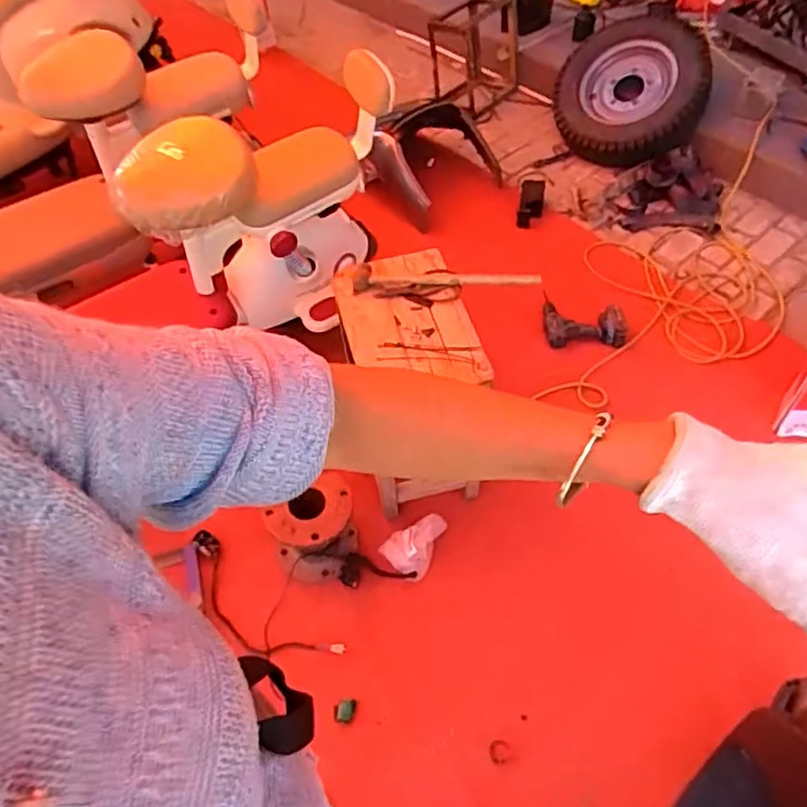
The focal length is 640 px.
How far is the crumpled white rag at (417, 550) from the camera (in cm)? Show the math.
Endpoints: (432, 513), (405, 575)
True size ≈ 15.4 cm
Size in pixels = √((432 − 405)² + (575 − 513)²) = 68 px
Depth = focal length × true size / size in pixels = 640 × 15.4 / 68 = 144.9 cm
